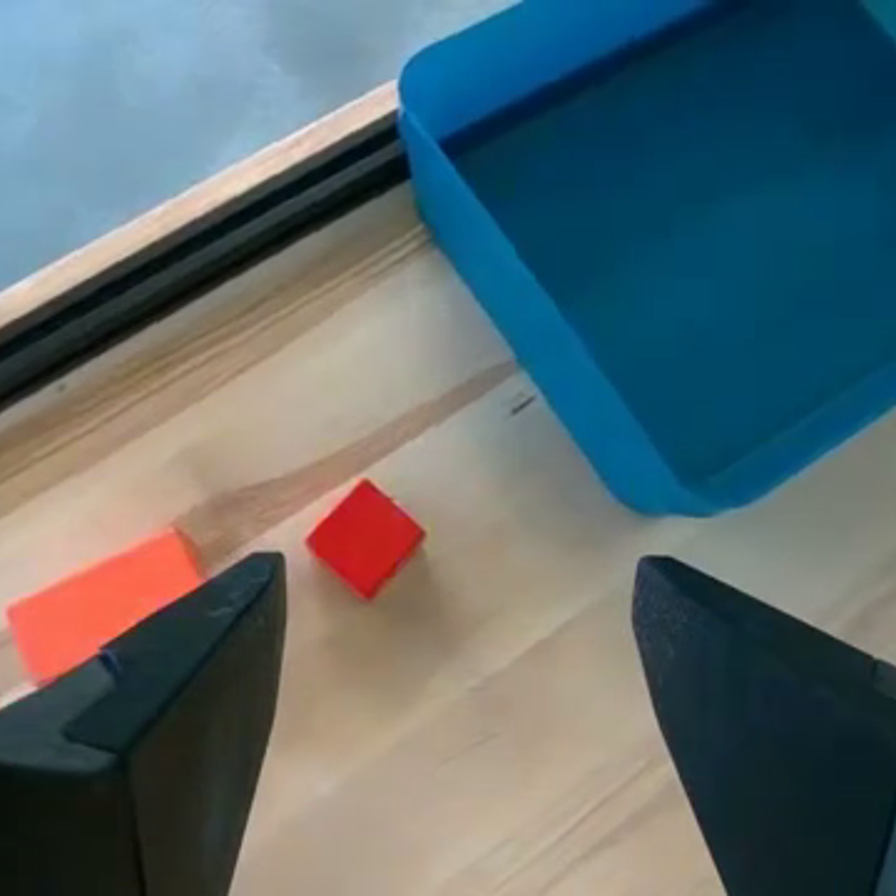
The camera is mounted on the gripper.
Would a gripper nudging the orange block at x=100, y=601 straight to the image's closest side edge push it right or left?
left
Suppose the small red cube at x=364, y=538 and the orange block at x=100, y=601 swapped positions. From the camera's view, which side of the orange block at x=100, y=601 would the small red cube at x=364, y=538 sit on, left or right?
left
